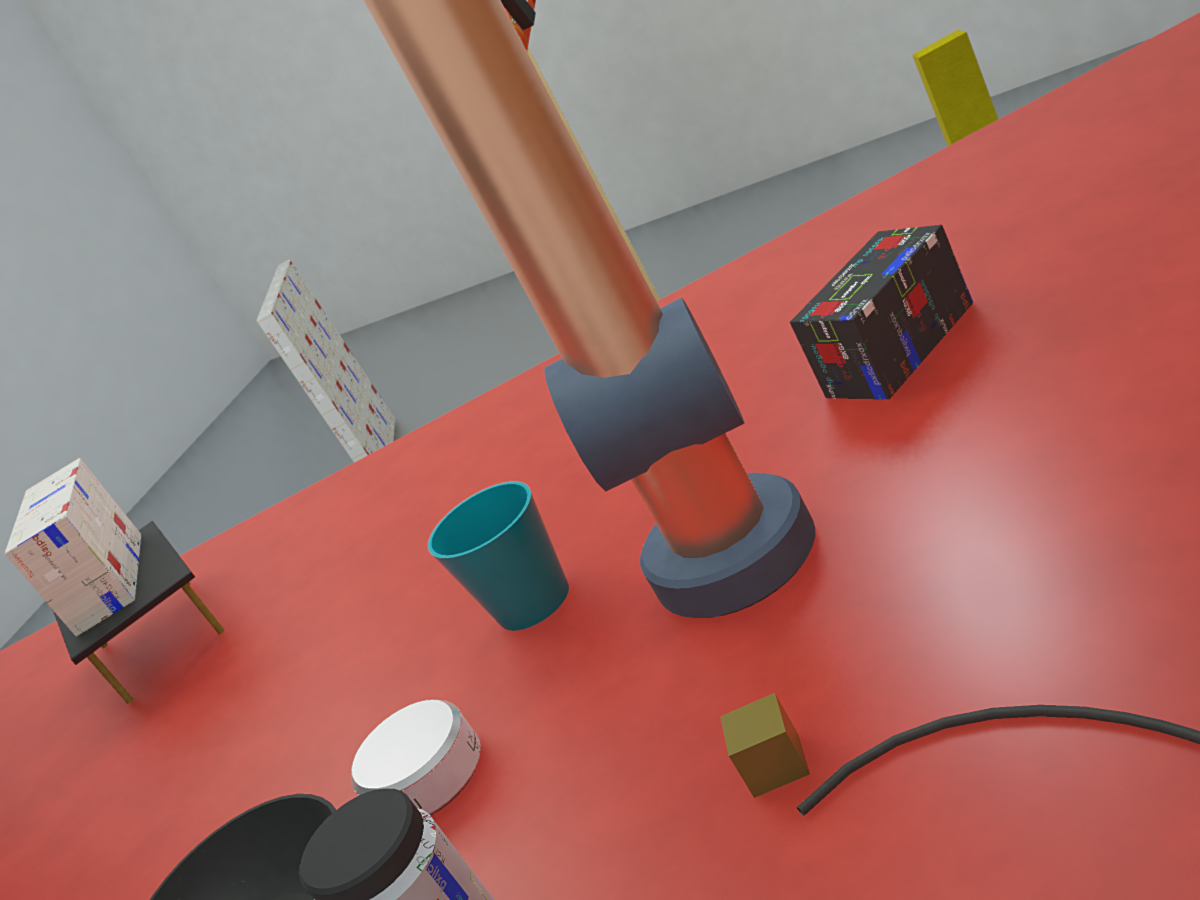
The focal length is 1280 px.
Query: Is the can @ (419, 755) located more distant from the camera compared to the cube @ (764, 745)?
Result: Yep
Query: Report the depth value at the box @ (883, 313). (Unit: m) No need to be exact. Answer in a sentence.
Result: The box @ (883, 313) appears at a camera distance of 0.97 m.
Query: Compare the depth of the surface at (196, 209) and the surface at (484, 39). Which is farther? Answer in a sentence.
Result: When the surface at (196, 209) and the surface at (484, 39) are compared by camera distance, the farther is the surface at (196, 209).
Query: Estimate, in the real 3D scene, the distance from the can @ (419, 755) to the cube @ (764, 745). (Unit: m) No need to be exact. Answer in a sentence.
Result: From the can @ (419, 755) to the cube @ (764, 745) it is 0.25 m.
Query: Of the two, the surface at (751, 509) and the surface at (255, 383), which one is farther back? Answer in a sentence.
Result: Of the surface at (751, 509) and the surface at (255, 383), the more distant from the viewpoint is the surface at (255, 383).
